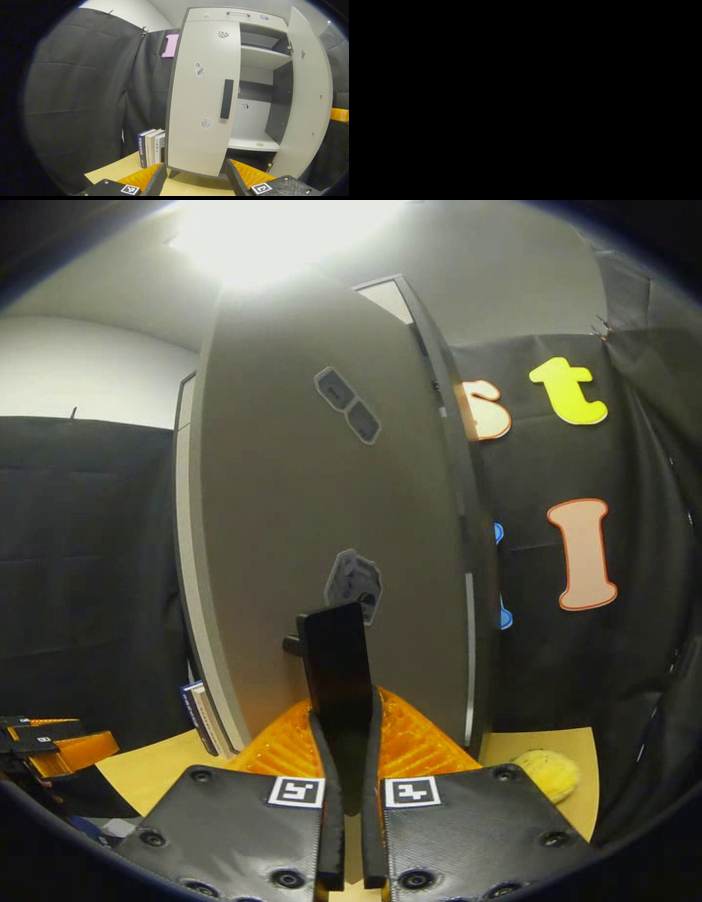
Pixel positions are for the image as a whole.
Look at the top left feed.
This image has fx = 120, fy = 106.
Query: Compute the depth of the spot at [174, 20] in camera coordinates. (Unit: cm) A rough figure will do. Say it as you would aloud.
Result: One hundred ninety-eight centimetres
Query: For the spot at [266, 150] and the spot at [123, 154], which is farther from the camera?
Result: The spot at [123, 154]
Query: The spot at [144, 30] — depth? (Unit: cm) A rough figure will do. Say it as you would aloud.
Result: One hundred twenty-nine centimetres
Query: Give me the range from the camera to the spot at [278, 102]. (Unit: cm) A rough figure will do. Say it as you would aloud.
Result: Forty-four centimetres
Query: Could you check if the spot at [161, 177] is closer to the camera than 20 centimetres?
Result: Yes
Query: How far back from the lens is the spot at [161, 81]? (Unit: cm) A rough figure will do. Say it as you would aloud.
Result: One hundred eleven centimetres
